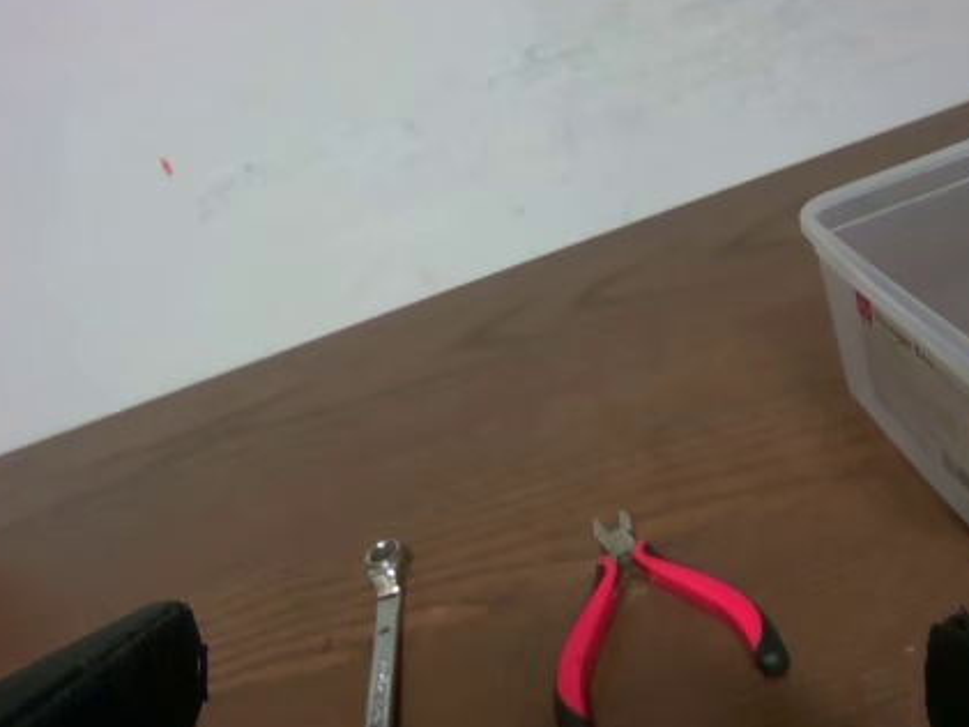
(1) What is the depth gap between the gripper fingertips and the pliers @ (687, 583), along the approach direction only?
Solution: 16.1 centimetres
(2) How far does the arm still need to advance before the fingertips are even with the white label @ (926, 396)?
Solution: 17.0 centimetres
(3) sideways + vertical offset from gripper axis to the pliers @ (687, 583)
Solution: 4.8 centimetres to the right, 12.9 centimetres down
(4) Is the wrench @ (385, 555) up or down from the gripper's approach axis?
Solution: down
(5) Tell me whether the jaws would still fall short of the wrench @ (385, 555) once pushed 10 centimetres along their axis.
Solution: yes
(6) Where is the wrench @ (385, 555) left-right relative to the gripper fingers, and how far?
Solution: 8.9 centimetres to the left
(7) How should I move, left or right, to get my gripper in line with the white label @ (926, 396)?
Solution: right
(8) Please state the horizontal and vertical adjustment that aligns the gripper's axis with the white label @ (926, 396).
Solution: 13.1 centimetres to the right, 5.0 centimetres down
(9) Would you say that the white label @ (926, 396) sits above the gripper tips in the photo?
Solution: yes
